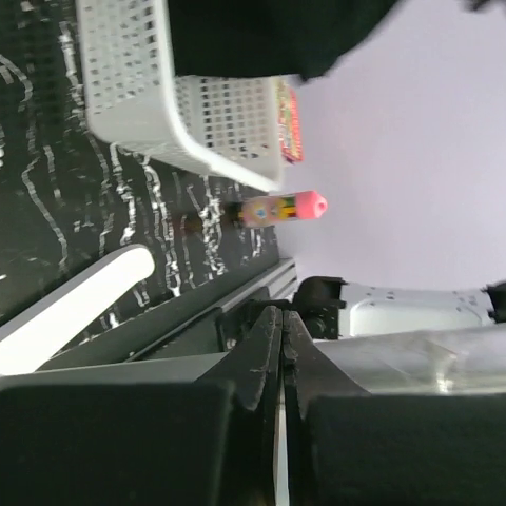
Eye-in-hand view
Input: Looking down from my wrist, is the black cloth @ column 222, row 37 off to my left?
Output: yes
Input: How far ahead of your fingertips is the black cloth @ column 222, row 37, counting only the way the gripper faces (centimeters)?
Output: 31.0 cm
